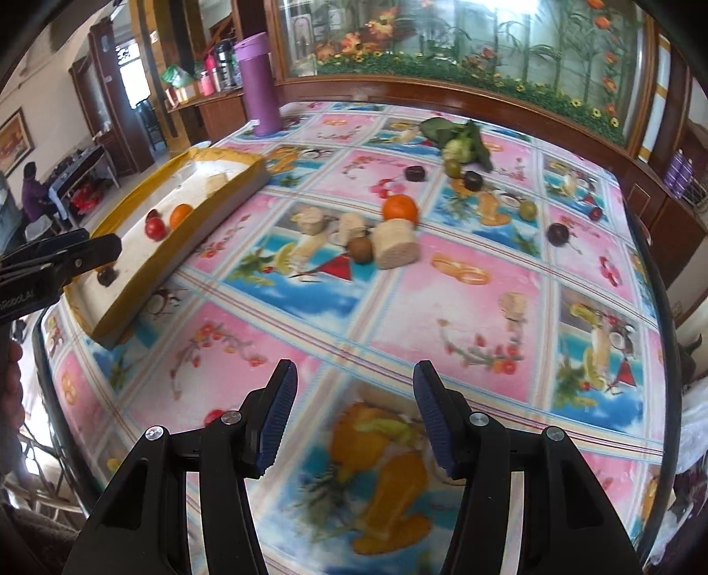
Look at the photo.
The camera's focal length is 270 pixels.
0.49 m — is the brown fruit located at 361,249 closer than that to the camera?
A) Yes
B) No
A) Yes

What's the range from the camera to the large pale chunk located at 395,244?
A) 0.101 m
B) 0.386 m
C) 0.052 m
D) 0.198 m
D) 0.198 m

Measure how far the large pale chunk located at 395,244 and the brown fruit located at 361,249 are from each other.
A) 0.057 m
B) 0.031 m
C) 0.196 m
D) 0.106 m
B) 0.031 m

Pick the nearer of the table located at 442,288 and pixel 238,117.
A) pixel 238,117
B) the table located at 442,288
B) the table located at 442,288

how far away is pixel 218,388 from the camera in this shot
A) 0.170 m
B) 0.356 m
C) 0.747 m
A) 0.170 m

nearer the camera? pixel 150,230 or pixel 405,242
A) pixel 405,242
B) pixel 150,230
A) pixel 405,242

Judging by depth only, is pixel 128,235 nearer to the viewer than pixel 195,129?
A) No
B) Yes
B) Yes

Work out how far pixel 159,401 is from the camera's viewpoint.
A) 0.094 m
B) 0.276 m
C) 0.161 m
C) 0.161 m

